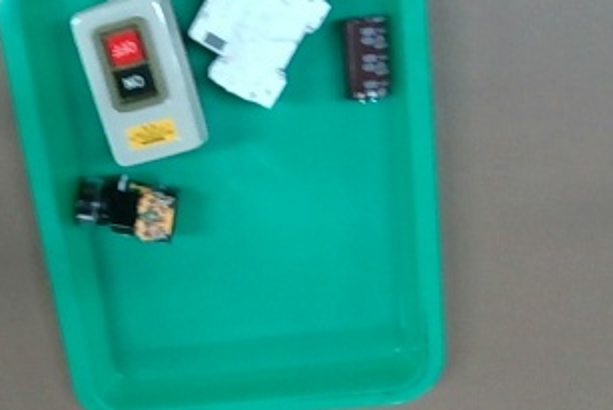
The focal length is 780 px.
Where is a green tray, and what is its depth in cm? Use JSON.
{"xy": [272, 301], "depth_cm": 55.9}
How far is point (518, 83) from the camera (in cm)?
50.8
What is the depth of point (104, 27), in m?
0.46
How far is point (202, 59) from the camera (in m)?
0.51
